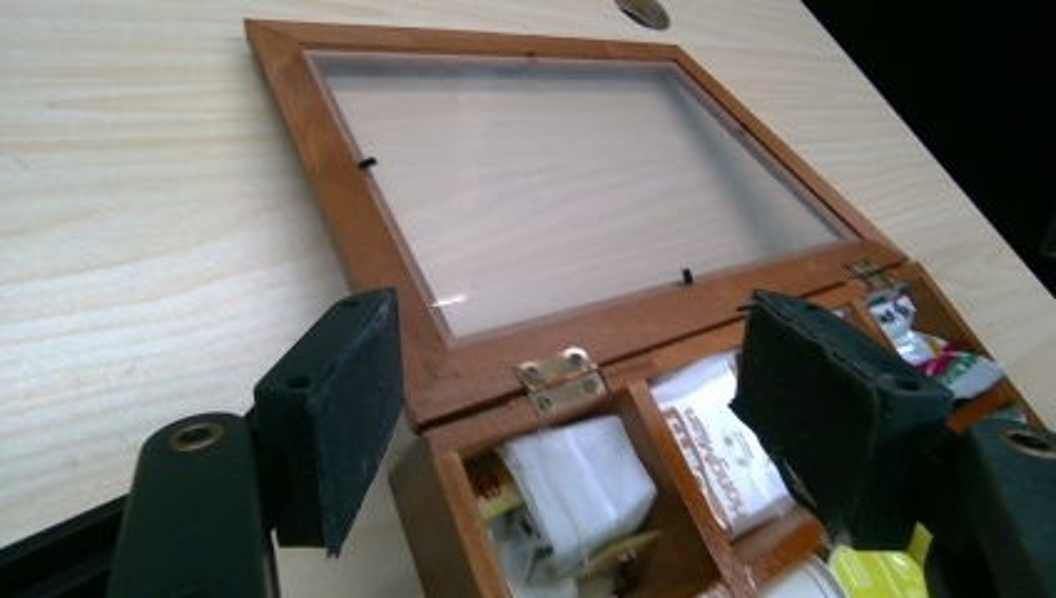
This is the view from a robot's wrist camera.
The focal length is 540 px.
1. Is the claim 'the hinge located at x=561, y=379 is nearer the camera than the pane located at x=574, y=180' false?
no
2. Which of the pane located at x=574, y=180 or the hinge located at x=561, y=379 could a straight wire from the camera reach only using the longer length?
the pane
